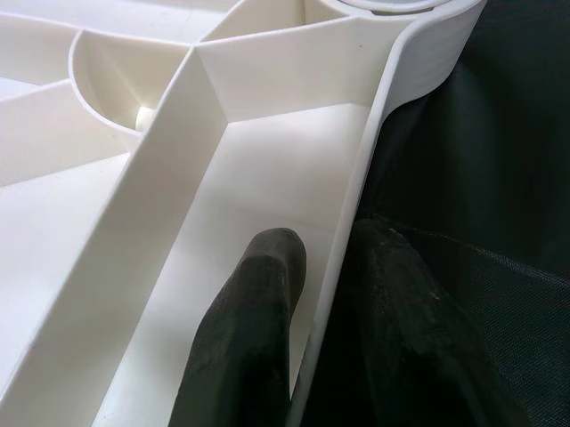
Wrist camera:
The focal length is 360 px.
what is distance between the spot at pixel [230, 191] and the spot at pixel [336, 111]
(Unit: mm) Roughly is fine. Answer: 49
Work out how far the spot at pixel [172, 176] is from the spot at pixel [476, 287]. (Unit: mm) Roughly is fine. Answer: 96
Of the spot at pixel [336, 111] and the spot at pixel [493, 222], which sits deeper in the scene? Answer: spot at pixel [336, 111]
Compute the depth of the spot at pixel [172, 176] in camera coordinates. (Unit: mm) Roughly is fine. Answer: 120
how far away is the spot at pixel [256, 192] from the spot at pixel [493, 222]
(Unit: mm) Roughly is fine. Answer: 75
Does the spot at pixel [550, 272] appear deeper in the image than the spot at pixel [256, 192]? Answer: no
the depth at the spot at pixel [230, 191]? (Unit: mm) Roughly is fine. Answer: 131
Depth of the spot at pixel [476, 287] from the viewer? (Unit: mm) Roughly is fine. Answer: 94
